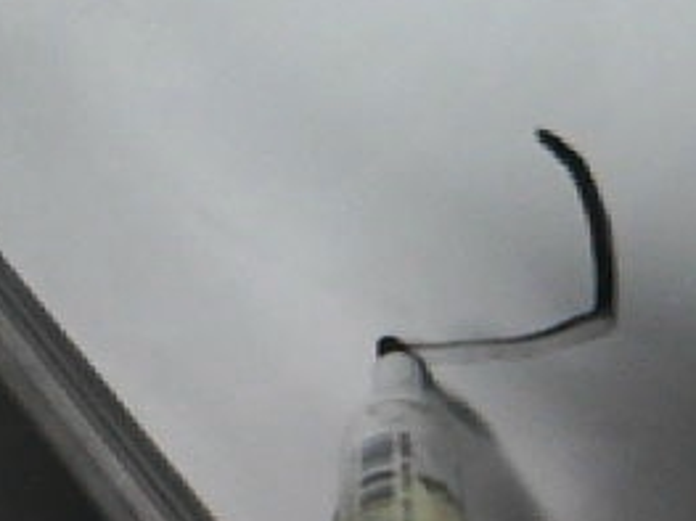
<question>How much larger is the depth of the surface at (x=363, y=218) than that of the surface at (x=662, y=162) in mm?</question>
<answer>34</answer>
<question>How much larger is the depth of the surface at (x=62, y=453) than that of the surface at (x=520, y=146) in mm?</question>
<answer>73</answer>
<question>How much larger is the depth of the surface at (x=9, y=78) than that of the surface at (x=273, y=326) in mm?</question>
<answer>34</answer>
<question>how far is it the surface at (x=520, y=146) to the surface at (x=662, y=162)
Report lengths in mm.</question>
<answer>20</answer>
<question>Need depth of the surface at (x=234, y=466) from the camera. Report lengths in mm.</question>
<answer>213</answer>
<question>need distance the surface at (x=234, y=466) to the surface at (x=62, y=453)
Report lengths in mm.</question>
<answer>40</answer>
